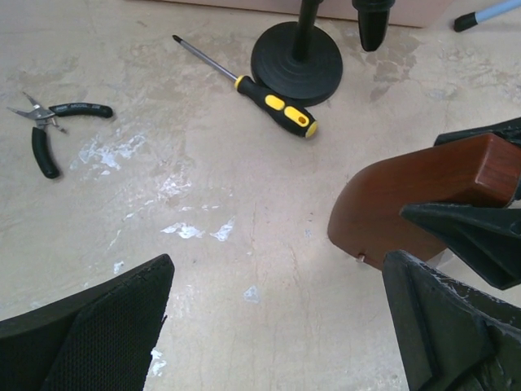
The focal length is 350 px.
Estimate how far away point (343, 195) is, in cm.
32.5
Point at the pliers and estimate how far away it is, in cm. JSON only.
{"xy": [43, 114], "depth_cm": 35.8}
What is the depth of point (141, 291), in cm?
11.5
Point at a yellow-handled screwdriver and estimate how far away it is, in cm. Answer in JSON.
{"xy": [285, 110], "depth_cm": 37.3}
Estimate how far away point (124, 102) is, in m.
0.380
